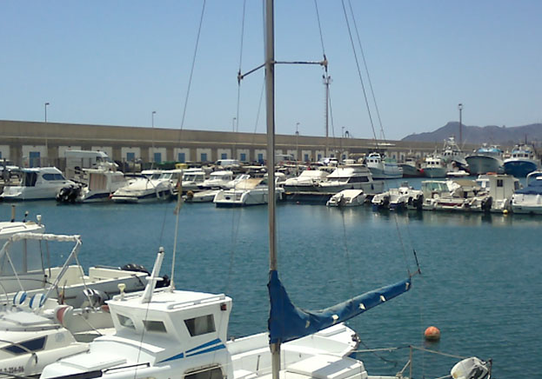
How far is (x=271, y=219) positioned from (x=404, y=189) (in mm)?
62409

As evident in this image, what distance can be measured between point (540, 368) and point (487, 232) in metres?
34.3

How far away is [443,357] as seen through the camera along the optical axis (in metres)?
18.9

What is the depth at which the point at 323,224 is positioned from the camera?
196ft

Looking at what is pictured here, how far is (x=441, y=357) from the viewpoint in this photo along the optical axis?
19.1 metres

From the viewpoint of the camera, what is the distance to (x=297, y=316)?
1248cm

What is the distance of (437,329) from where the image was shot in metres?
21.5

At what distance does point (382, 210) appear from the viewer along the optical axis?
7046cm

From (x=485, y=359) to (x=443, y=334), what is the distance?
2695 mm

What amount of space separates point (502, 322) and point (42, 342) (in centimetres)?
1527

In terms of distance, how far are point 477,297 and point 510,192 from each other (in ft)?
136

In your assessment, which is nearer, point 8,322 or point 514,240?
point 8,322

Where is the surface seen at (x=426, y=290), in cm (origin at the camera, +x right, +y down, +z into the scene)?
(680, 443, 2882)

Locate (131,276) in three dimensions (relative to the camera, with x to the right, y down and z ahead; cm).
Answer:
(-480, 305, 2383)

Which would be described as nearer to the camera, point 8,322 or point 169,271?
point 8,322

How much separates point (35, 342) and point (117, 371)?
127 inches

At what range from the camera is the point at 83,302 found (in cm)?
2031

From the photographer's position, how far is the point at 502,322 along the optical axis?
896 inches

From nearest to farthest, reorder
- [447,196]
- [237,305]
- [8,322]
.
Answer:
[8,322]
[237,305]
[447,196]

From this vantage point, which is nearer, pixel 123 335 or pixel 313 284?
pixel 123 335

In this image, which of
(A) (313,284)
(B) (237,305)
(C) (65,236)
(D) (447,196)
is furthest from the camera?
(D) (447,196)

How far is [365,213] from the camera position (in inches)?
2726

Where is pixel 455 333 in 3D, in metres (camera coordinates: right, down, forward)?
(6.06, 4.74, 21.62)
